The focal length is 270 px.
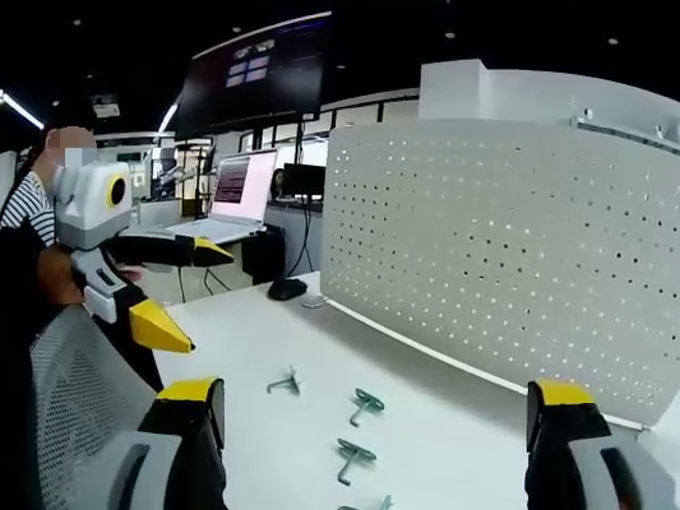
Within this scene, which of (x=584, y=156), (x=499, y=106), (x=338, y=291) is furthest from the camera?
(x=499, y=106)

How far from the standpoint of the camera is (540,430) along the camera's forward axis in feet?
0.186

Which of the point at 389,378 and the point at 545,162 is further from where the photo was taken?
the point at 389,378

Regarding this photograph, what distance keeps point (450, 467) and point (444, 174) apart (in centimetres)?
37.3

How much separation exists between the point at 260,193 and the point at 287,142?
551.5 cm

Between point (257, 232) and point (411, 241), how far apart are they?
486 mm

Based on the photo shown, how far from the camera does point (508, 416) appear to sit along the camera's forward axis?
0.839ft

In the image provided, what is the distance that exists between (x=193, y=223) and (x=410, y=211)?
76.4cm

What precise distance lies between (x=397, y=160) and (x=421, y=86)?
2.976 m

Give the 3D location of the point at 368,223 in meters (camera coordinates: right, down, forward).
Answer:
(0.049, -0.055, 0.472)

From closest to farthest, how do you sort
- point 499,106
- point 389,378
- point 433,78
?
point 389,378
point 499,106
point 433,78

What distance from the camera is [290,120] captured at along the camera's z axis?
0.639 meters

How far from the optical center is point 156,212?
338.8 centimetres

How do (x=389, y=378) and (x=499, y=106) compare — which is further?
(x=499, y=106)

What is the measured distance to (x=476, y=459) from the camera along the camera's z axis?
0.662 feet

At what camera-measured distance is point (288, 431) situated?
0.254 m

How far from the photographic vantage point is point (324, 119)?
4.762m

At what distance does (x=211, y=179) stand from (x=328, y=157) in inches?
162.86

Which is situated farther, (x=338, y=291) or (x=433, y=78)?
(x=433, y=78)

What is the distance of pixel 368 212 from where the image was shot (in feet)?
1.536

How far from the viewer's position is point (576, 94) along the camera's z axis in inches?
59.33

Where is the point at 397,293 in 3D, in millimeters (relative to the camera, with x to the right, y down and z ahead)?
(96, 66, 445)

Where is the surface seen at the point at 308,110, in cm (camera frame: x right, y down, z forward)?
(-8.7, -36.1, 60.7)
